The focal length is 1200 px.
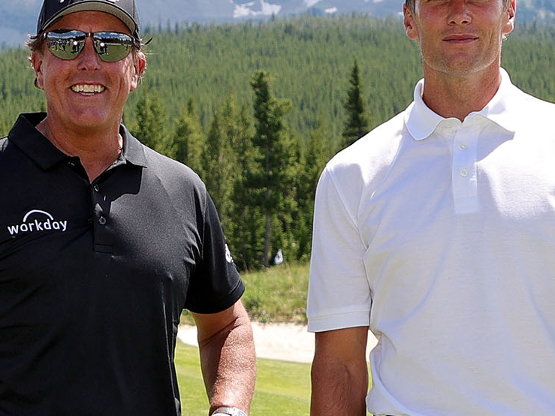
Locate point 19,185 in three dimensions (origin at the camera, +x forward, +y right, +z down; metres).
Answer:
(3.77, -0.81, -0.07)

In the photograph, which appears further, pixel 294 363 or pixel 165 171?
pixel 294 363

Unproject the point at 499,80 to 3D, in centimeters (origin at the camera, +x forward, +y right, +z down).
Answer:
(382, 70, -40)

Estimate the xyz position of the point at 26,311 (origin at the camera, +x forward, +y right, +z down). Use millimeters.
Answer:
(3623, -763, 314)

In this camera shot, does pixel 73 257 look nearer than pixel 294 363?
Yes

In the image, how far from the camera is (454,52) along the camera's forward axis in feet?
12.2

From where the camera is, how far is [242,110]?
7050cm

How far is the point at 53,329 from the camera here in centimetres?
360

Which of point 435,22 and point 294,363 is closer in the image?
point 435,22

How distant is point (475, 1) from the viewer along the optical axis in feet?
12.4

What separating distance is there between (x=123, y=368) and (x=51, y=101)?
2.97 ft

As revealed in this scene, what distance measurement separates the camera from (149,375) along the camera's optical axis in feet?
12.3

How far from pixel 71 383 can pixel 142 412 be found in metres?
0.25

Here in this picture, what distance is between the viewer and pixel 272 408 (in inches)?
620

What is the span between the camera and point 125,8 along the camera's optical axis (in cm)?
396

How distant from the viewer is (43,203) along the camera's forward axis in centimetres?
375

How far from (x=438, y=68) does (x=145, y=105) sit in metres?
66.9

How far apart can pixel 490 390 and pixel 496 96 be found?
36.1 inches

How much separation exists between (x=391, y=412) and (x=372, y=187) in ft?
2.27

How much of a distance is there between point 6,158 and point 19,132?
13 cm

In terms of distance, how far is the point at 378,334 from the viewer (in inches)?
147
